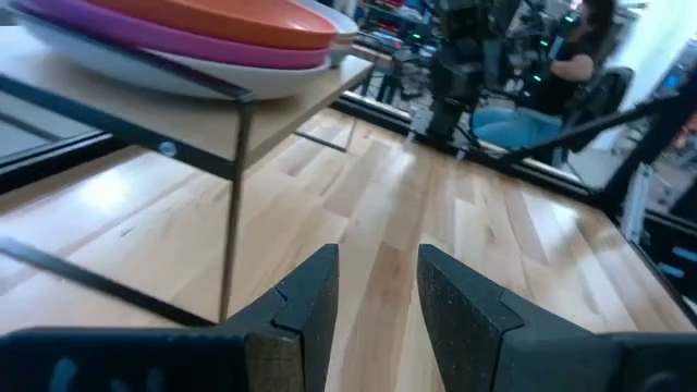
Looking down the gripper's axis, the fingertips are behind the purple plate located at <164, 35> by 8.0 cm.
In the wrist camera image, pointing straight at the purple plate located at <164, 35> requires the gripper to move up.
Relative to the jaws, the side-to-side position of the purple plate located at <164, 35> is 9.7 cm left.
